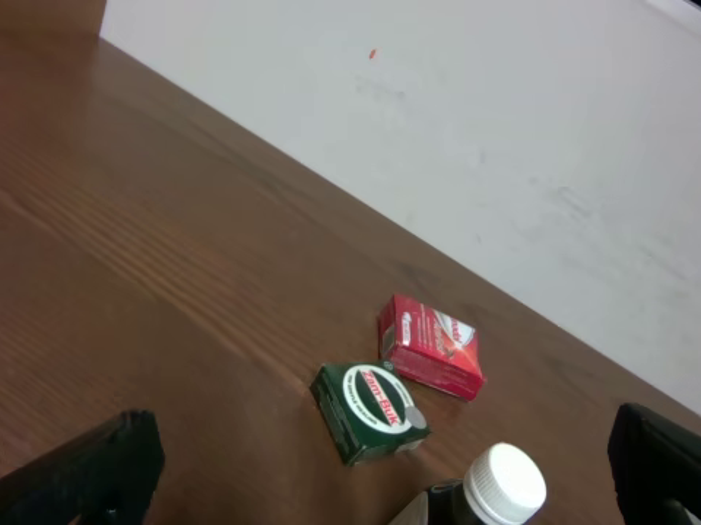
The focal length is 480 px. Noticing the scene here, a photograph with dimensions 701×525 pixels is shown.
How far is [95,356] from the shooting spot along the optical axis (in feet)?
0.926

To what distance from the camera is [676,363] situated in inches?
23.25

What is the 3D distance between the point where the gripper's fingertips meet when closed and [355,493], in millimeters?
217

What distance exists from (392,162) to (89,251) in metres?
0.374

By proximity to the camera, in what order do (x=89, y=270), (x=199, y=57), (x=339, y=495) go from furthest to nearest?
(x=199, y=57), (x=89, y=270), (x=339, y=495)

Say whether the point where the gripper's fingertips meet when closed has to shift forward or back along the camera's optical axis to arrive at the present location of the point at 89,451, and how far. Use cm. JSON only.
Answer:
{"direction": "back", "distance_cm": 1.9}

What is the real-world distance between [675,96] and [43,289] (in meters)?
0.597

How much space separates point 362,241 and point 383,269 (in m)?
0.048

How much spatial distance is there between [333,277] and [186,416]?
0.705 feet

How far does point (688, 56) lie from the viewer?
46.5cm

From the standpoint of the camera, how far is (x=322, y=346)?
376 mm

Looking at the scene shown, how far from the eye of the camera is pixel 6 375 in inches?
9.87

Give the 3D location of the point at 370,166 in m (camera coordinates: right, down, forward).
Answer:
(0.026, -0.125, 0.619)

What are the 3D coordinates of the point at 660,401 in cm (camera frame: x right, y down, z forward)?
(39.9, 17.9, 58.4)

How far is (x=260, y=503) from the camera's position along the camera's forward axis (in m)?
0.255

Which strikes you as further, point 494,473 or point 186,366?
point 186,366

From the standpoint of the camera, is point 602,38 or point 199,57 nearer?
point 602,38

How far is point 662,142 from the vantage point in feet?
1.642

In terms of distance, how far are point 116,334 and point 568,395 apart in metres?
0.434

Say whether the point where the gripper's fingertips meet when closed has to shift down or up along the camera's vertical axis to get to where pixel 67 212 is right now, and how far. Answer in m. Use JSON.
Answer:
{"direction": "up", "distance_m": 0.072}

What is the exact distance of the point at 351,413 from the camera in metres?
0.298

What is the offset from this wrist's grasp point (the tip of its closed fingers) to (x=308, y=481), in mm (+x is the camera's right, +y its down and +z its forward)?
(-28, 94, 182)

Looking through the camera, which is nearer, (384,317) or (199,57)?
(384,317)

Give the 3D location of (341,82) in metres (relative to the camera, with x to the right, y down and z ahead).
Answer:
(-0.011, -0.224, 0.589)

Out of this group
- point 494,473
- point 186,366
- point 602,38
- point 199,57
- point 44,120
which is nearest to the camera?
point 494,473

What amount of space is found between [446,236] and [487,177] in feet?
0.312

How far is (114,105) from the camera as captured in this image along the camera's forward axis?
53.4 cm
